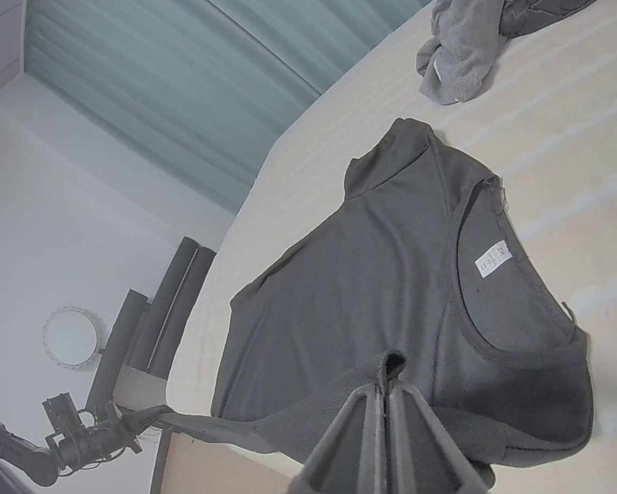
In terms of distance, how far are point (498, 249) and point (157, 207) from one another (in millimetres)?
2795

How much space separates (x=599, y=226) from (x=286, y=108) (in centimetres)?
194.3

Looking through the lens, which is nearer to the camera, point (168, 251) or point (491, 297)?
point (491, 297)

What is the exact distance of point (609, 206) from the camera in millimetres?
129

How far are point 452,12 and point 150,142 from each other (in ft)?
8.93

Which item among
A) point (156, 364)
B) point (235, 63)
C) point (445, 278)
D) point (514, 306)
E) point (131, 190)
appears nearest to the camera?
point (514, 306)

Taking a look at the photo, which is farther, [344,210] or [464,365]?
[344,210]

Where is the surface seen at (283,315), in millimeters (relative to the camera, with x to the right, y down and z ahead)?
(-42, 110, 463)

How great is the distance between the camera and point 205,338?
806mm

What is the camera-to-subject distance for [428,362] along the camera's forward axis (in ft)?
0.69

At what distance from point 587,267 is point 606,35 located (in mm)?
313

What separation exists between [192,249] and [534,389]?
270.1cm

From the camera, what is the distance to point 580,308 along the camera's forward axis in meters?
0.13

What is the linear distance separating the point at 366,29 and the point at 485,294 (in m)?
1.62

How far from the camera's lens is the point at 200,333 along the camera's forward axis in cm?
87.6

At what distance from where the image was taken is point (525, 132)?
0.22 metres

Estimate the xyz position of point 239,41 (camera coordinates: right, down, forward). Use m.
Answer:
(-0.482, -1.239, 1.524)

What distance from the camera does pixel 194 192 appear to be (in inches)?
105.74

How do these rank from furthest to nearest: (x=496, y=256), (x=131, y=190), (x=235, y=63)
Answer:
1. (x=131, y=190)
2. (x=235, y=63)
3. (x=496, y=256)

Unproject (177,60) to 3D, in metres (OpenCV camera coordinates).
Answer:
(-0.933, -1.209, 1.662)

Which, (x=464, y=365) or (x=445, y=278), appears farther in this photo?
(x=445, y=278)

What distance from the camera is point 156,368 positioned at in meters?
2.10

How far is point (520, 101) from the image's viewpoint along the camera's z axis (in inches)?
9.70
